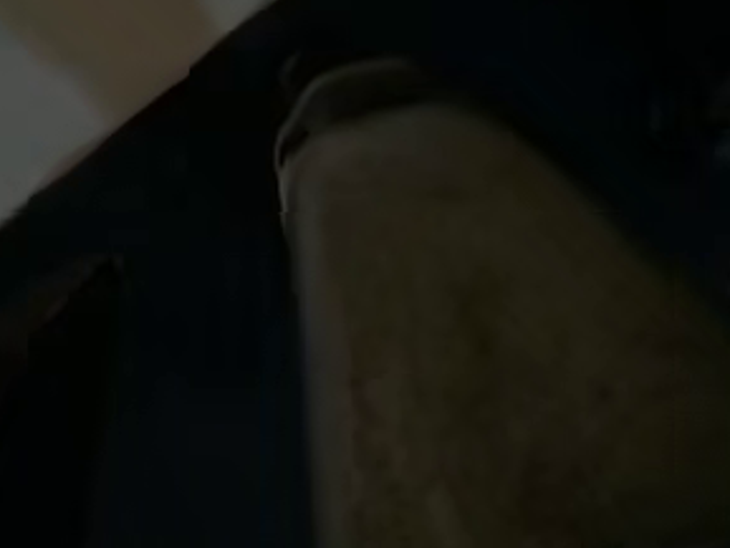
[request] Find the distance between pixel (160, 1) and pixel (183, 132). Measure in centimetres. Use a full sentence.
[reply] Pixel (183, 132) lies at a distance from pixel (160, 1) of about 8.0 cm.
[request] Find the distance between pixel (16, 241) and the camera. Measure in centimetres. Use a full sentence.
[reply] Pixel (16, 241) sits 60.8 cm from the camera.
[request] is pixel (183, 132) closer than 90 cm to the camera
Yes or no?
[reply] yes
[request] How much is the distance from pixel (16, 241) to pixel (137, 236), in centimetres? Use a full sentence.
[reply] The Euclidean distance from pixel (16, 241) to pixel (137, 236) measures 7.2 cm.
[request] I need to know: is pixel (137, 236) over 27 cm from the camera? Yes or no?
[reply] yes
